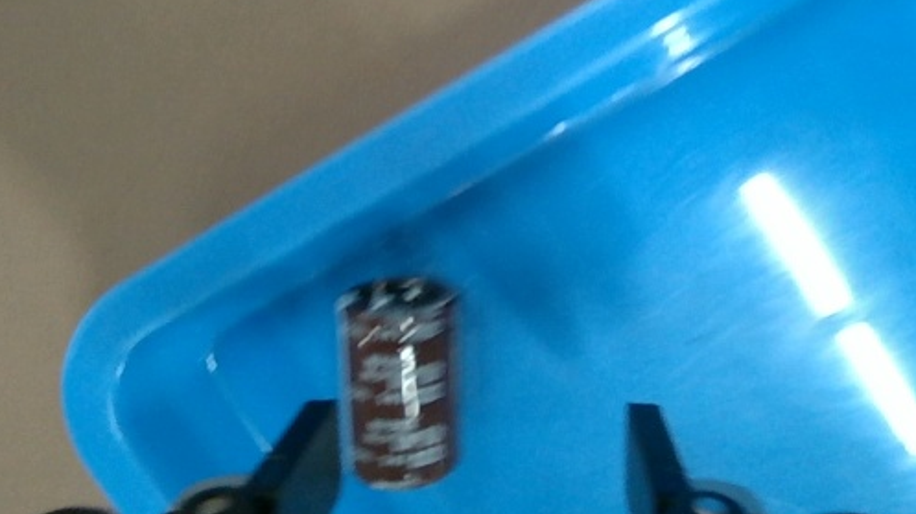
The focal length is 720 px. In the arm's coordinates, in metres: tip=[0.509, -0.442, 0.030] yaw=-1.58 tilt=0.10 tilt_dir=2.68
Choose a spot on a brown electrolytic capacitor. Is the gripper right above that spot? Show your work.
Brown electrolytic capacitor: pixel (402, 384)
Where the gripper would land: (492, 398)
Gap right in the image ≈ -0.017 m
Gap up in the image ≈ 0.020 m
Image right, in the arm's axes = (cos(yaw), sin(yaw)) = (cos(-1.58), sin(-1.58)) = (-0.009, -1.000)
Image up, in the arm's axes = (-sin(yaw), cos(yaw)) = (1.000, -0.009)
Move = gap right × image right + gap up × image up = -0.017 × (-0.009, -1.000) + 0.020 × (1.000, -0.009) = (0.020, 0.017) m
Target = tip + move = (0.509, -0.442) + (0.020, 0.017) = (0.529, -0.425) m
Length of the move = √(0.020² + 0.017²) = 0.026 m
Lined up (within 0.02 m)? 0.026 ≥ 0.02, so no
